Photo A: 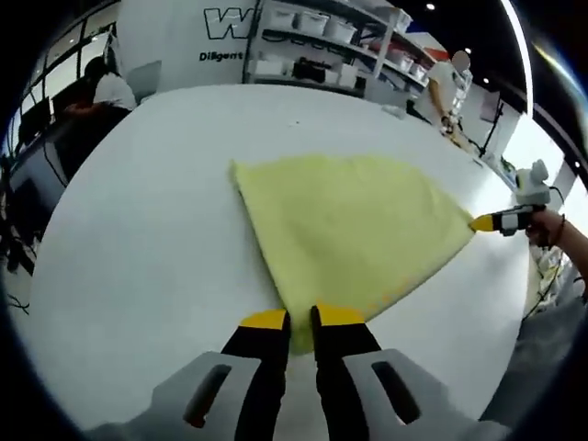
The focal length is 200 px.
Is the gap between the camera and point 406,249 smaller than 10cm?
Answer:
nope
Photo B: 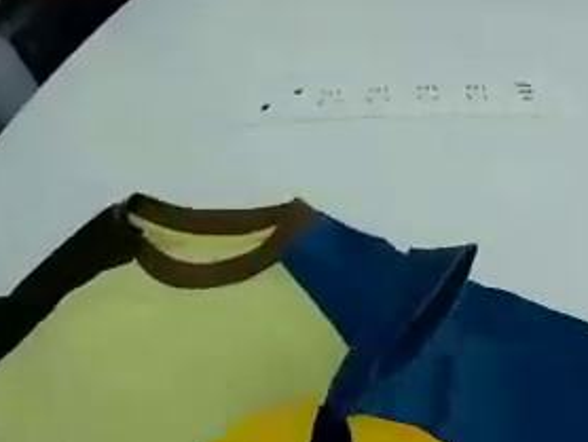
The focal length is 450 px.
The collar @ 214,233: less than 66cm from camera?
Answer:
yep
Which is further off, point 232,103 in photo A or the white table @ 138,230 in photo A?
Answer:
point 232,103 in photo A
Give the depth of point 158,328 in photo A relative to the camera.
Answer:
around 9.5cm
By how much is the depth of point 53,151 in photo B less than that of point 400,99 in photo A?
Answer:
71.4cm
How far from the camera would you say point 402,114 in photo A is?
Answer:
around 84.0cm
